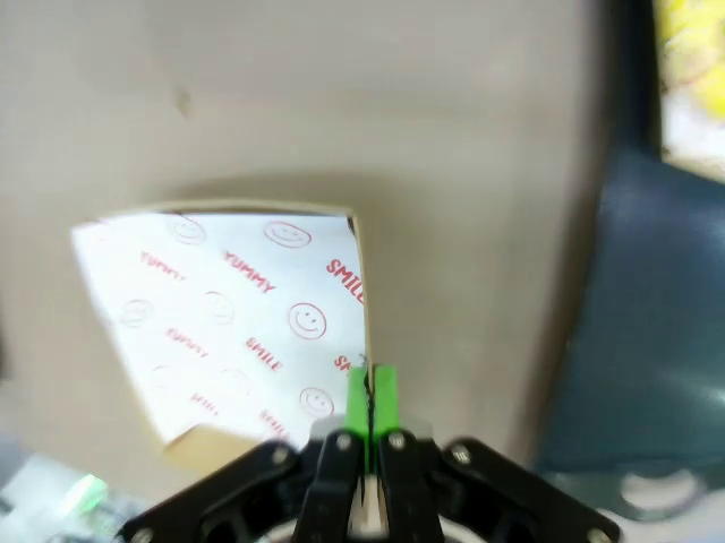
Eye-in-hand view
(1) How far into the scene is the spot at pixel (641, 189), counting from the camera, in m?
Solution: 0.191 metres.
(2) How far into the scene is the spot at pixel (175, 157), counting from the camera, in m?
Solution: 0.217 metres.
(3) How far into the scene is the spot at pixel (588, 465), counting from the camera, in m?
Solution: 0.255 metres.
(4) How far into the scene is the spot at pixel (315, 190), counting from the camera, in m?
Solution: 0.216 metres.
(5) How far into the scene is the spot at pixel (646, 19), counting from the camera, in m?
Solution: 0.153 metres.
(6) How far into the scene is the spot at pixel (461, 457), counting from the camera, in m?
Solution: 0.094 metres.
